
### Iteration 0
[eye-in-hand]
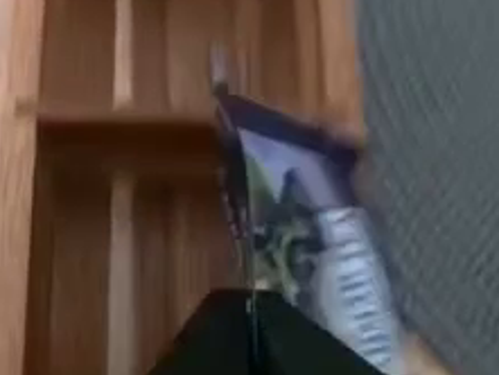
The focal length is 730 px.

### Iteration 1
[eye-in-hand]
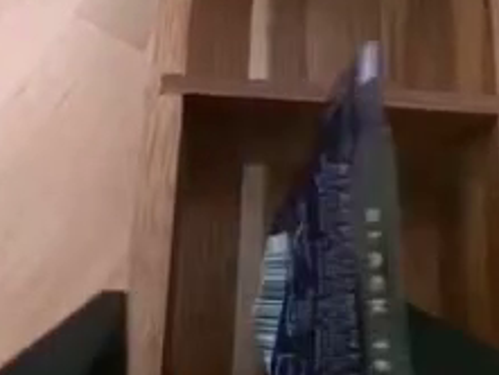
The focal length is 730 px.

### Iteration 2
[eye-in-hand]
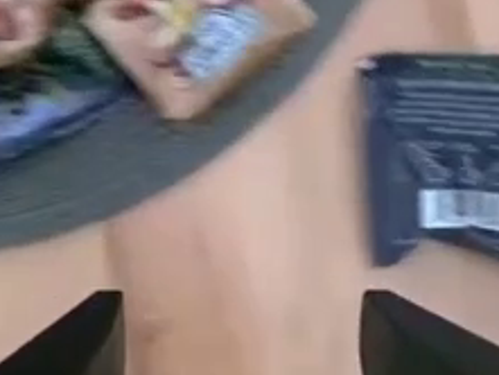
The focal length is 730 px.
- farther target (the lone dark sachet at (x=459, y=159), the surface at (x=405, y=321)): The lone dark sachet at (x=459, y=159)
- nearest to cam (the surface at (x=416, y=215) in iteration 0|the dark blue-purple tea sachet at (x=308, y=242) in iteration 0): The dark blue-purple tea sachet at (x=308, y=242) in iteration 0
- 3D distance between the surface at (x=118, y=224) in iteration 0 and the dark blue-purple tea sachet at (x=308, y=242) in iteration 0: 73 millimeters
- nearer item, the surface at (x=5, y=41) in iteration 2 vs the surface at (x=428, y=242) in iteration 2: The surface at (x=5, y=41) in iteration 2
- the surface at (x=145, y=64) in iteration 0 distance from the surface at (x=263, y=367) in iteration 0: 136 millimeters
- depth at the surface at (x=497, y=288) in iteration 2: 254 millimeters
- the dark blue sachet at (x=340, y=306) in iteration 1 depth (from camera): 93 millimeters
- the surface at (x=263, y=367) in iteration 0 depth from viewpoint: 85 millimeters
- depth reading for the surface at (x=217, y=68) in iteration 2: 244 millimeters
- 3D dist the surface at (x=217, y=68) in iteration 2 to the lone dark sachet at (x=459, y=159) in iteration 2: 84 millimeters
